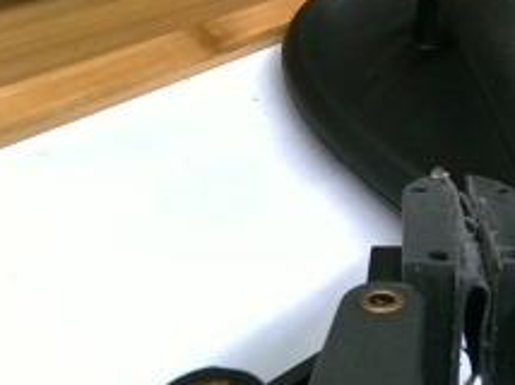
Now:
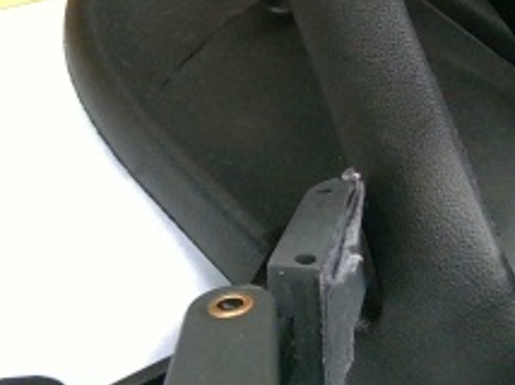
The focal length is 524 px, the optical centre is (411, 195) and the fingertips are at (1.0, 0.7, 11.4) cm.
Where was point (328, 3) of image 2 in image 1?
[490, 44]
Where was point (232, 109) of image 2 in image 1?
[409, 122]
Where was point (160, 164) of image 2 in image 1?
[375, 162]
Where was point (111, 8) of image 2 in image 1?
[315, 53]
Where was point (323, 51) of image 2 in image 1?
[487, 77]
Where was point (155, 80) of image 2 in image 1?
[354, 103]
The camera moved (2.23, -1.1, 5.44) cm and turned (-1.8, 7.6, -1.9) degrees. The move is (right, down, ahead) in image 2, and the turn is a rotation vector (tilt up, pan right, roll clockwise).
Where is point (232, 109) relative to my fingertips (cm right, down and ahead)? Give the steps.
Same point in image 1: (409, 122)
Lens distortion: small
With the camera's turn undone = (409, 122) rotated by (1.8, -7.6, 1.9) degrees = (342, 103)
Shift in x = 342 - 232 = 110 px
Pixels from centre = 342 - 411 = -69 px
Depth = (focal length * move right - pixels from centre * move ahead) / shift = (524 * 2.23 - (-69) * 5.44) / 110 = (1168.52 - (-375.36)) / 110 = 1543.88 / 110 = 14.0 cm
Right of the camera = (x - centre x) * depth / focal length = (232 - 411) * 14.0 / 524 = -4.8 cm
Down from the camera = (y - centre y) * depth / focal length = (109 - 195) * 14.0 / 524 = -2.3 cm
From the fingertips = (right, down, depth) - fingertips = (-4.8, -2.3, 14.0) - (1.0, 0.7, 11.4) = (-5.8, -3.0, 2.6) cm
Between the fingers? no
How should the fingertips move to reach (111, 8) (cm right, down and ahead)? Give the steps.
Same point in image 1: (315, 53)
Lens distortion: small
With the camera's turn undone = (315, 53) rotated by (1.8, -7.6, 1.9) degrees = (245, 26)
Shift in x = 245 - 111 = 134 px
Pixels from centre = 245 - 411 = -166 px
Depth = (focal length * move right - pixels from centre * move ahead) / shift = (524 * 2.23 - (-166) * 5.44) / 134 = (1168.52 - (-903.04)) / 134 = 2071.56 / 134 = 15.5 cm
Right of the camera = (x - centre x) * depth / focal length = (111 - 411) * 15.5 / 524 = -8.9 cm
Down from the camera = (y - centre y) * depth / focal length = (8 - 195) * 15.5 / 524 = -5.5 cm
From the fingertips = (right, down, depth) - fingertips = (-8.9, -5.5, 15.5) - (1.0, 0.7, 11.4) = (-9.9, -6.2, 4.1) cm
Between the fingers? no
